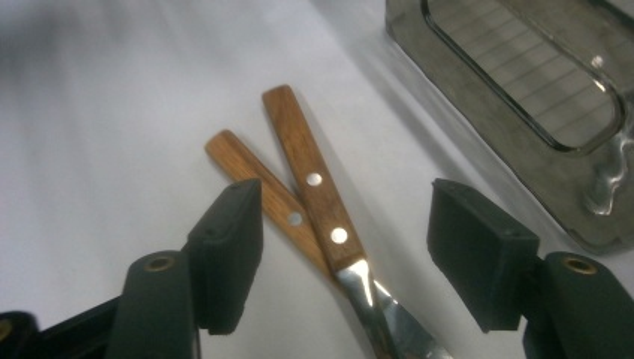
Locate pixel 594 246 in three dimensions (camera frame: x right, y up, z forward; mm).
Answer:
(102, -24, 118)

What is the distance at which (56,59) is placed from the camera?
0.697 ft

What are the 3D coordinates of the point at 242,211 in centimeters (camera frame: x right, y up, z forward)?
(-1.8, -0.8, 7.8)

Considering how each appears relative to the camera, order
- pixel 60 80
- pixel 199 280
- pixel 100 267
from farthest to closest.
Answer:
pixel 60 80 > pixel 100 267 > pixel 199 280

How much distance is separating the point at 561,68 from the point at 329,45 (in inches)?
4.55

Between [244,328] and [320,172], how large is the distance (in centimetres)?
7.1

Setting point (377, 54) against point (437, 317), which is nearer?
point (437, 317)

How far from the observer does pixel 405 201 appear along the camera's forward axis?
0.470ft

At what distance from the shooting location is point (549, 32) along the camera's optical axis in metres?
0.089

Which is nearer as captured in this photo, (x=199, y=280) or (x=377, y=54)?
(x=199, y=280)

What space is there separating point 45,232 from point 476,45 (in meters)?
0.240

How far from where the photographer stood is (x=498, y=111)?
126 millimetres

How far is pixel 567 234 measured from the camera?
0.127 metres

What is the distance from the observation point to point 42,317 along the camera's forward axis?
5.78 inches

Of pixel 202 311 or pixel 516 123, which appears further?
pixel 516 123

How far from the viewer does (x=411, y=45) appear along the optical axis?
6.32 inches

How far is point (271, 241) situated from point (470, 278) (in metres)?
0.088

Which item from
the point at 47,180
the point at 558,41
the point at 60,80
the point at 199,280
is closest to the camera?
the point at 199,280

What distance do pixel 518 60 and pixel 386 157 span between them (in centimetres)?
8.3

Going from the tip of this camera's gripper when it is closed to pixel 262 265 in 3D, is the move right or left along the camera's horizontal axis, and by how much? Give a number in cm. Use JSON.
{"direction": "left", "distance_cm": 3.2}

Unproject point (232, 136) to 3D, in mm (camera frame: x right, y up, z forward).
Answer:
(-41, 21, 159)

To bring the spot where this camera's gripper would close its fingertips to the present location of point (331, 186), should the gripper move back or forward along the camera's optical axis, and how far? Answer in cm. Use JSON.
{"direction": "forward", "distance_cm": 2.1}

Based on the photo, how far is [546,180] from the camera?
0.121 metres

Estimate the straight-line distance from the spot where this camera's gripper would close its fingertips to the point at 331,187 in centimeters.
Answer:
2.0

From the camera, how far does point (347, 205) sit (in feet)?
0.480

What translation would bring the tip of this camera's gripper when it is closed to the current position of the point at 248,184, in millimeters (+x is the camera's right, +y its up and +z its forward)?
(-28, 5, -20)

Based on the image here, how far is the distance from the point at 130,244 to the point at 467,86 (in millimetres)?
168
